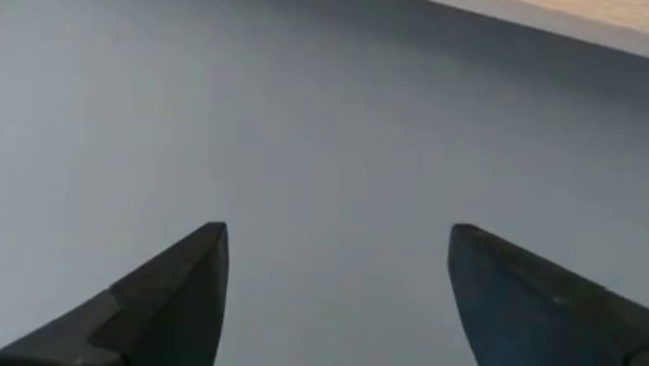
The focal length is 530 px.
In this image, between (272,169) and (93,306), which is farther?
(272,169)

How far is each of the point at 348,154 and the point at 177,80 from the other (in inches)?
3.45

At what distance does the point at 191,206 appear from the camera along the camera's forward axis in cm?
21.7

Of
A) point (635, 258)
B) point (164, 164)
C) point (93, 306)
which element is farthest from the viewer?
point (164, 164)

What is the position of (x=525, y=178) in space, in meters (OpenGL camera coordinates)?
(0.073, 0.002, -0.198)

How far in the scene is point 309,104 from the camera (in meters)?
0.219

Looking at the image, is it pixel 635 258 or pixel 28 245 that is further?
pixel 28 245

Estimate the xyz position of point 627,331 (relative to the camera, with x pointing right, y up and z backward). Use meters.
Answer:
(0.036, -0.018, -0.066)

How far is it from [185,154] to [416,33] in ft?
0.365

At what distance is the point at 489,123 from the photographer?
0.205m

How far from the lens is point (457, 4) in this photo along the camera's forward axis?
0.588 ft

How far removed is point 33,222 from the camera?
22.9cm

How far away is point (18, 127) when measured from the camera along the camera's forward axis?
0.244 meters

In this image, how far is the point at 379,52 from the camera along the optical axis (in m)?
0.220

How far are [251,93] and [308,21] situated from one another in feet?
0.134

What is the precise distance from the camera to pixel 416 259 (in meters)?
0.197

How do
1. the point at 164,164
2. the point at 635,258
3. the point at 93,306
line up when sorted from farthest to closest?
1. the point at 164,164
2. the point at 635,258
3. the point at 93,306

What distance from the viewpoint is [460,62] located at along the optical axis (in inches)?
8.38

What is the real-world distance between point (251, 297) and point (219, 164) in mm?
57

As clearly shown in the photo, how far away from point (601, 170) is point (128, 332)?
0.181m

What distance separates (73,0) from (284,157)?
5.74 inches

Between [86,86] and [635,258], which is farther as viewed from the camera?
[86,86]

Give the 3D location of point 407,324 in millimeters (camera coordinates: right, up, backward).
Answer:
(29, -50, -192)
